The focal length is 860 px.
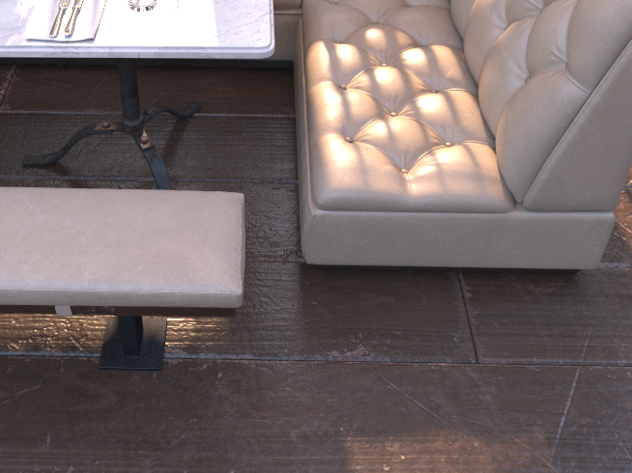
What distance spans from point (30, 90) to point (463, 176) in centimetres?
153

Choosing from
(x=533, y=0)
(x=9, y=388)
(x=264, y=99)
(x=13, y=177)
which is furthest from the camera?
(x=264, y=99)

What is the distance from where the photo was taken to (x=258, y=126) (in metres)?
2.74

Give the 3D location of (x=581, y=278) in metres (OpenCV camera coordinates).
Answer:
(0.70, 0.11, 2.35)

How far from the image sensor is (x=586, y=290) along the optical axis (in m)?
2.32

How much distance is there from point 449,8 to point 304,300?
1189 millimetres

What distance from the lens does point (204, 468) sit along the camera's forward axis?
6.20ft

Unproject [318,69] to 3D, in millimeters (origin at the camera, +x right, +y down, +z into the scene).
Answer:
(8, -487, 2458)

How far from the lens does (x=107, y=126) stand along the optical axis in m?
2.46

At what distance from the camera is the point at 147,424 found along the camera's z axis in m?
1.95

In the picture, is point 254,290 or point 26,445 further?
point 254,290

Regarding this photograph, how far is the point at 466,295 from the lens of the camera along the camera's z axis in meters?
2.28

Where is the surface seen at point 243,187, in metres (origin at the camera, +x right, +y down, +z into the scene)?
(-0.22, -0.14, 2.53)

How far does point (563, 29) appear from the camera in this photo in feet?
6.49

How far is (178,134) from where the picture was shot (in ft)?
8.81

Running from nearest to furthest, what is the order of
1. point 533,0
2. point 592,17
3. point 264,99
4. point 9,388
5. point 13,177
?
point 592,17 → point 9,388 → point 533,0 → point 13,177 → point 264,99

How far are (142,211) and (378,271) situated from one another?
2.39 ft

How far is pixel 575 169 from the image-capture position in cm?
205

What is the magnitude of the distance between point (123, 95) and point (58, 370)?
0.80 meters

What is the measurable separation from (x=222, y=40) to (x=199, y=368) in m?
0.78

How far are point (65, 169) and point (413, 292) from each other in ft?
3.60

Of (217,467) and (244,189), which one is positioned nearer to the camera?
(217,467)
